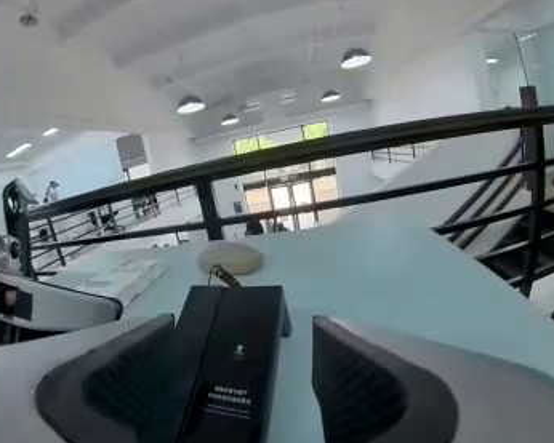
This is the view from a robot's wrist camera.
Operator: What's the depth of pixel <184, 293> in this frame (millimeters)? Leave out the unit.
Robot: 487
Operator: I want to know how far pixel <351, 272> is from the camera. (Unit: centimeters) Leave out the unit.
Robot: 47.1
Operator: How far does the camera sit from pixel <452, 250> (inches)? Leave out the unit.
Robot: 18.0
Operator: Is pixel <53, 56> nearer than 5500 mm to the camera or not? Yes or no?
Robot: yes
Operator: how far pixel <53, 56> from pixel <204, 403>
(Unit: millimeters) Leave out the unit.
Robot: 5082
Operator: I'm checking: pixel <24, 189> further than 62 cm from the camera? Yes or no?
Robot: yes
